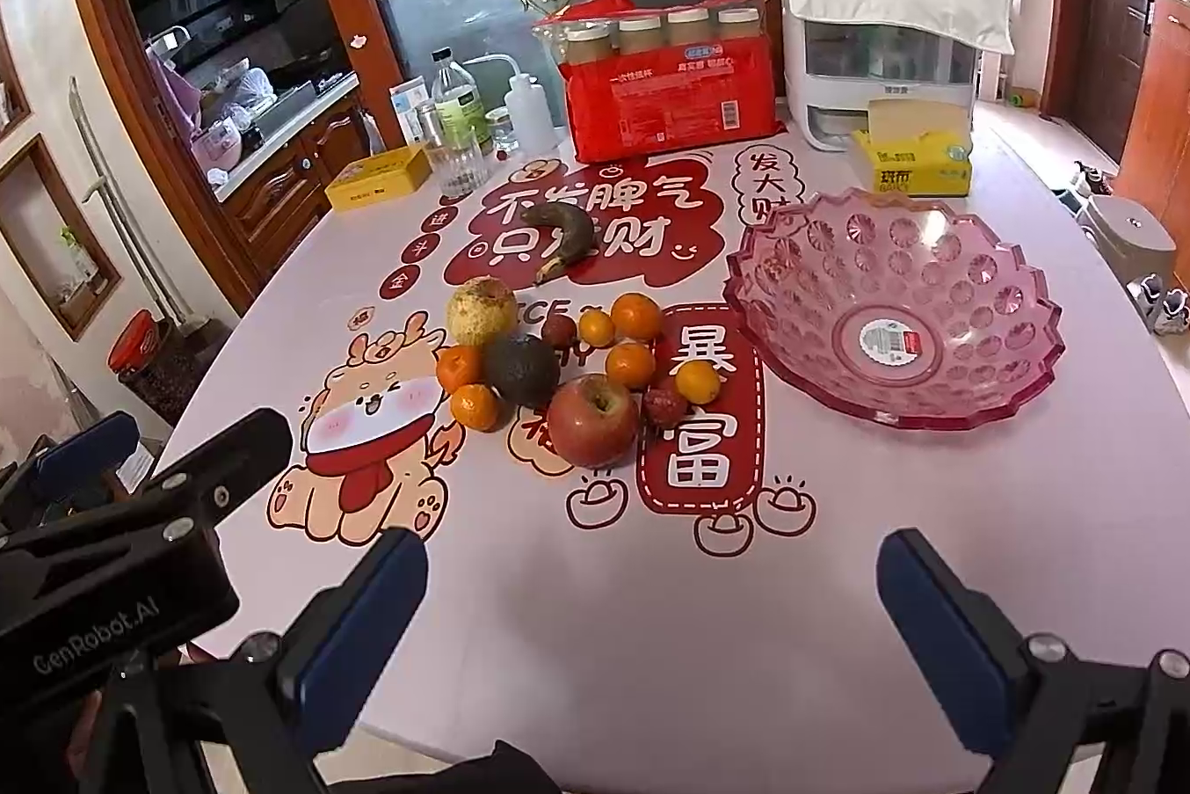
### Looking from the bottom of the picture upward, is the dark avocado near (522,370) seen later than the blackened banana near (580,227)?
no

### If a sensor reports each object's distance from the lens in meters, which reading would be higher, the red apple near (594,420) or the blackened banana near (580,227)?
the blackened banana

